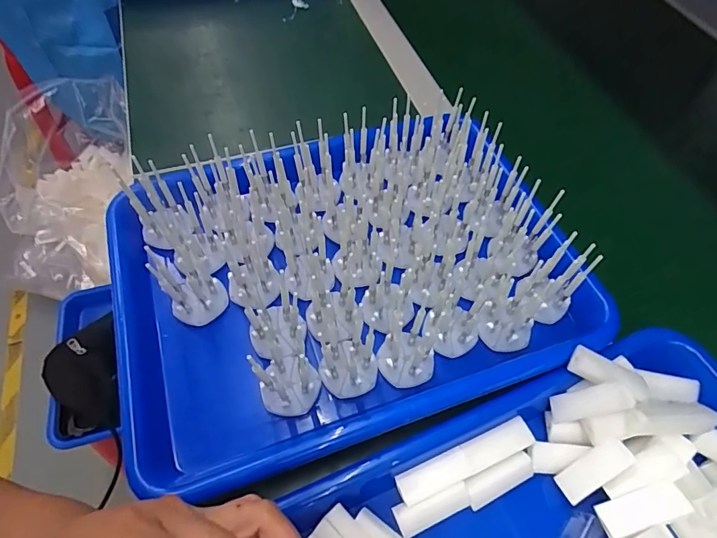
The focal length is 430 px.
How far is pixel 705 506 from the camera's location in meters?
0.239

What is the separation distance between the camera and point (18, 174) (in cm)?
83.2

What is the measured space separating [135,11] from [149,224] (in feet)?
1.230

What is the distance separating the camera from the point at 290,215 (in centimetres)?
35.3

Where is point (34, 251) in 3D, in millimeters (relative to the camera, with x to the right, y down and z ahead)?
(-767, -40, 1026)

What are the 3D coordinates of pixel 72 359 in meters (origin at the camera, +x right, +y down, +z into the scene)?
(-0.406, 0.128, 0.616)

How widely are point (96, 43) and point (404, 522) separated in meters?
1.000

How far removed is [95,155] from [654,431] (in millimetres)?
1097

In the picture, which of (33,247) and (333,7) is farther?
(33,247)

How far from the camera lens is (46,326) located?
1091mm

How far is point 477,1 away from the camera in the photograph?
81.1cm

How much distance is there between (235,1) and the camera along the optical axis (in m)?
0.579

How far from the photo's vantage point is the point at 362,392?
292 millimetres

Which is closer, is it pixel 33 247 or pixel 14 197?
pixel 14 197

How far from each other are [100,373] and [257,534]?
20.76 inches

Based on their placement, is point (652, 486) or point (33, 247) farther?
point (33, 247)

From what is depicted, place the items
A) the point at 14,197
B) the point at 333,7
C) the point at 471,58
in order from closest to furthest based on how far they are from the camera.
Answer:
the point at 333,7 < the point at 14,197 < the point at 471,58

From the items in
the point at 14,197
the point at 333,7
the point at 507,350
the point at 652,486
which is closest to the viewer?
the point at 652,486

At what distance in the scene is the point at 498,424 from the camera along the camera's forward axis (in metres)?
0.277

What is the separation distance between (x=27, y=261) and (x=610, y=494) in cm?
121.2

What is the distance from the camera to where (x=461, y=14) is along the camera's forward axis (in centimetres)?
81.2

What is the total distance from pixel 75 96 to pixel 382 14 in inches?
24.44

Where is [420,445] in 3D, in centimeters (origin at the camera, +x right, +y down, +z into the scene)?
(3.8, 10.7, 26.3)
